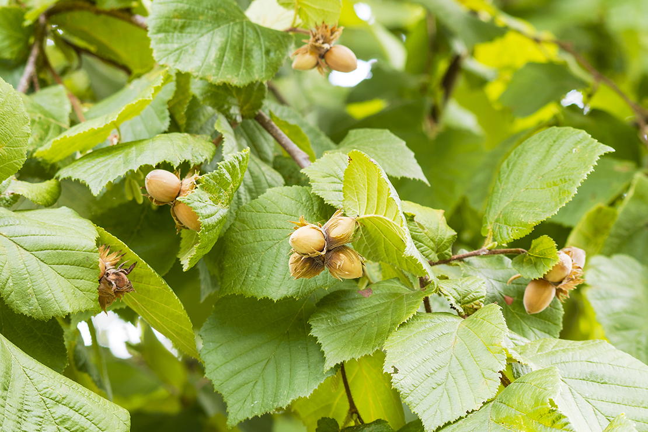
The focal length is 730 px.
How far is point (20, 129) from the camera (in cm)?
38.9
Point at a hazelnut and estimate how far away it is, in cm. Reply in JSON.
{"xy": [339, 230], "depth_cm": 37.7}
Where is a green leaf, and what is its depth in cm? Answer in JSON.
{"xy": [136, 157], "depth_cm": 41.7}
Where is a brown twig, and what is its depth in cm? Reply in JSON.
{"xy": [478, 254], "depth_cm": 43.5}
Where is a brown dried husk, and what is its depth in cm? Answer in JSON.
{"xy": [112, 278], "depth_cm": 38.6}
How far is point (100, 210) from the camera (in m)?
0.522
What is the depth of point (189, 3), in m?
0.467
